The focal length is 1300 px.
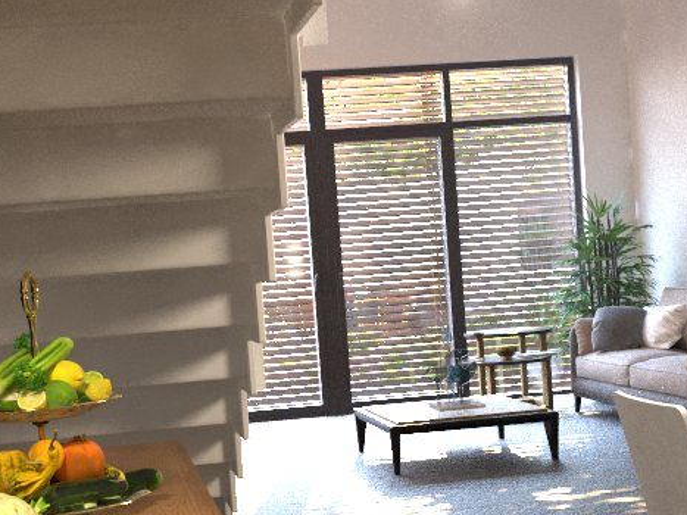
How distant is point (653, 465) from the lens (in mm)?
3103

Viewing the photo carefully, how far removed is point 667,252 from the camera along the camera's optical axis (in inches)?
430

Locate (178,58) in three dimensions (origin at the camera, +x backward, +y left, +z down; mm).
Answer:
(-2725, 343, -412)

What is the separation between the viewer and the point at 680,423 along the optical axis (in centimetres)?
288

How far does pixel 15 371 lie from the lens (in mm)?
2128

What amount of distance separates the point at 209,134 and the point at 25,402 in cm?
107

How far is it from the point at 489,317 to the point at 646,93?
7.47 feet

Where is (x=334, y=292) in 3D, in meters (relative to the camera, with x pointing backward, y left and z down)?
(-11.08, 0.08, 0.30)

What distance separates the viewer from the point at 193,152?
3019mm

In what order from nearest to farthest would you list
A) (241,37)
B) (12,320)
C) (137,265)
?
(241,37) < (137,265) < (12,320)

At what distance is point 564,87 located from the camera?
1158 cm

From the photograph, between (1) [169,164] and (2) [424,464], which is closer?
(1) [169,164]

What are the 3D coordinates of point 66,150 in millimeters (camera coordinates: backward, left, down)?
(-2965, 631, -243)

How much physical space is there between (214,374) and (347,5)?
7.57 metres

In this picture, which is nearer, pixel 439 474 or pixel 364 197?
pixel 439 474

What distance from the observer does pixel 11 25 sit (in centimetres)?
263

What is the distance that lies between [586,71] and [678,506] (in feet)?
28.8

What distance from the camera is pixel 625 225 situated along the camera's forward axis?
412 inches

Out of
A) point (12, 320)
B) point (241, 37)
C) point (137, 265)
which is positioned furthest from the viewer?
point (12, 320)

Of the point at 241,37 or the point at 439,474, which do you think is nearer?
the point at 241,37

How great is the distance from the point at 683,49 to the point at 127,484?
29.6 ft

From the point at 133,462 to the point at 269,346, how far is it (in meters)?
8.26

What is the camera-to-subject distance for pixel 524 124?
11.4m
